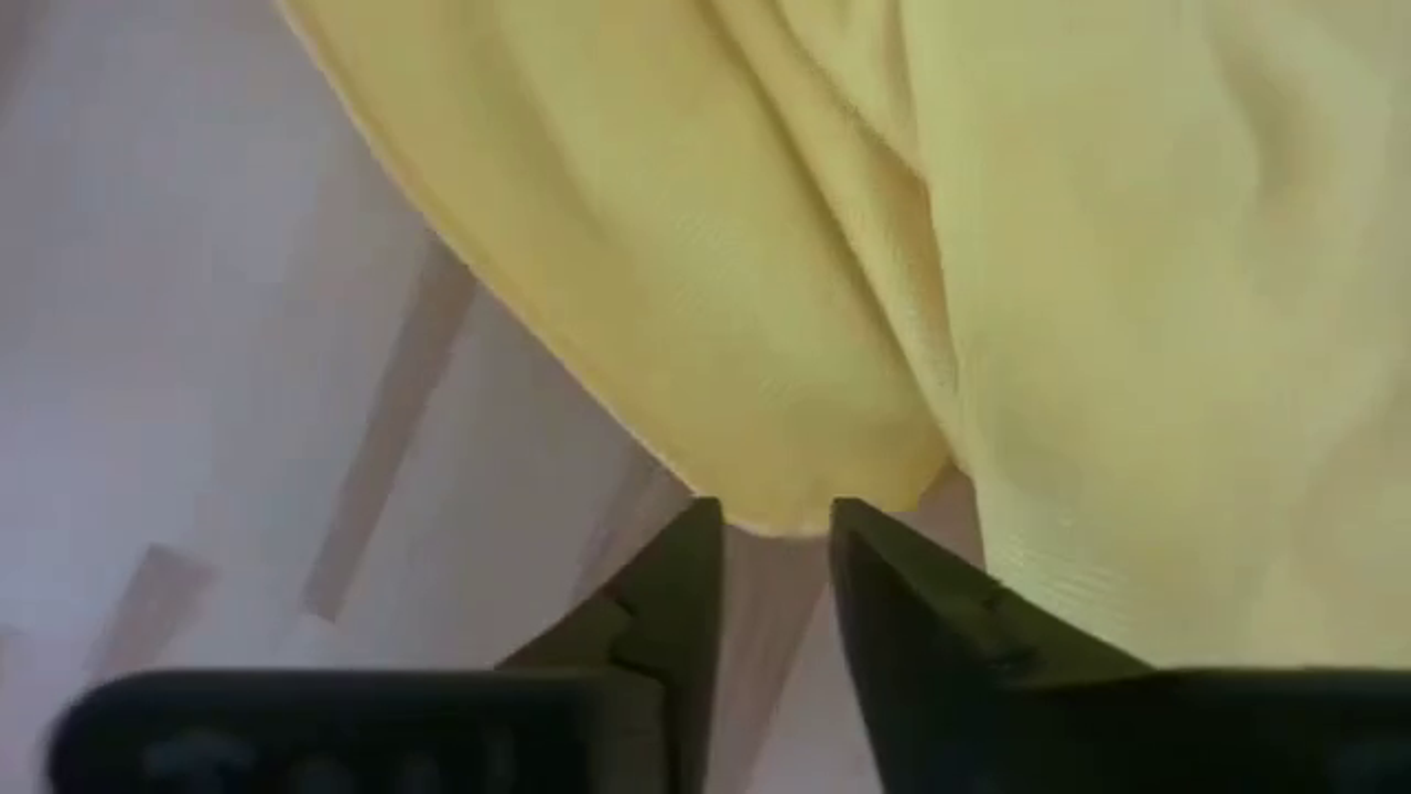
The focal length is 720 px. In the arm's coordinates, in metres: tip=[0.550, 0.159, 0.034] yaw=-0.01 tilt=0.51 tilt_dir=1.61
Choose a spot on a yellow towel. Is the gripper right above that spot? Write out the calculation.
Yellow towel: at (894, 234)
Where the gripper would land: (766, 519)
Offset right in the picture ≈ 0.023 m
Offset up in the picture ≈ 0.054 m
Picture right, in the arm's axes = (cos(yaw), sin(yaw)) = (cos(-0.01), sin(-0.01)) = (1.000, -0.010)
Picture up, in the arm's axes = (-sin(yaw), cos(yaw)) = (0.010, 1.000)
Move = offset right × picture right + offset up × picture up = 0.023 × (1.000, -0.010) + 0.054 × (0.010, 1.000) = (0.024, 0.054) m
New position = tip + move = (0.550, 0.159) + (0.024, 0.054) = (0.574, 0.213) m
Length of the move = √(0.024² + 0.054²) = 0.059 m
Lined up (within 0.02 m)? 0.059 ≥ 0.02, so no
